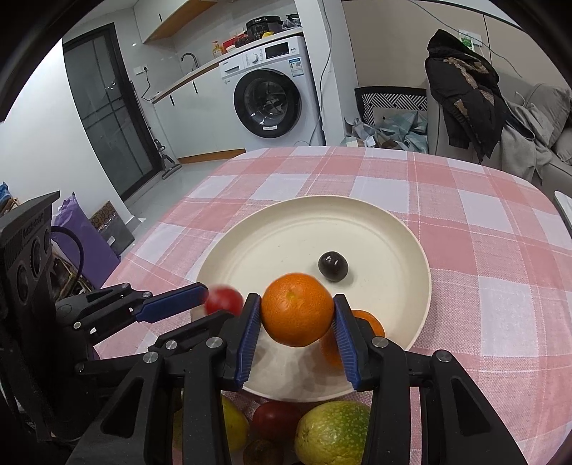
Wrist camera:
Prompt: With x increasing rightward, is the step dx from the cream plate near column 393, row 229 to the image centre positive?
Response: no

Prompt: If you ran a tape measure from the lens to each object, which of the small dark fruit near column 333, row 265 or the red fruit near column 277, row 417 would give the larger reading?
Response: the small dark fruit

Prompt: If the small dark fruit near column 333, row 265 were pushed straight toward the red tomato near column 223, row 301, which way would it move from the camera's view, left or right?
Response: left

